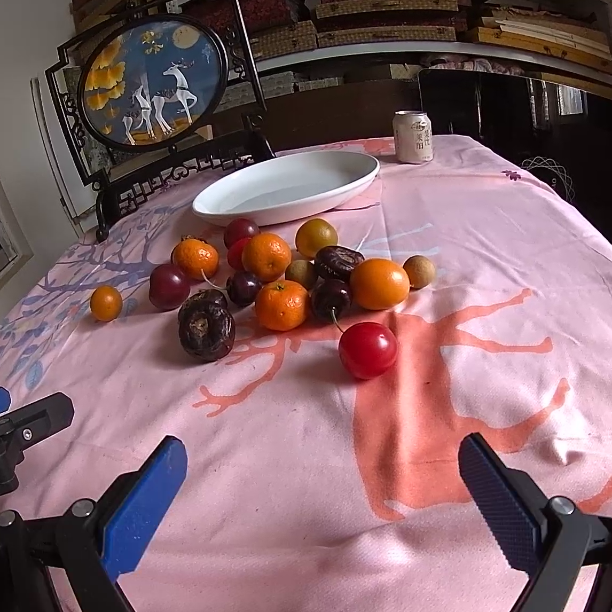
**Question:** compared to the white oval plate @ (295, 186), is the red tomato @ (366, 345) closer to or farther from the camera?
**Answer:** closer

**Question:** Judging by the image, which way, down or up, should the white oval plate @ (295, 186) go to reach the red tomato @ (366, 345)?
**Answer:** down

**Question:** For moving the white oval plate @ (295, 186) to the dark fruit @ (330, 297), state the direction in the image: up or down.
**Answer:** down

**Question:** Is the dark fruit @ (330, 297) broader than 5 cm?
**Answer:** no

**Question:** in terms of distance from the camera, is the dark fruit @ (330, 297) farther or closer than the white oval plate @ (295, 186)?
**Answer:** closer

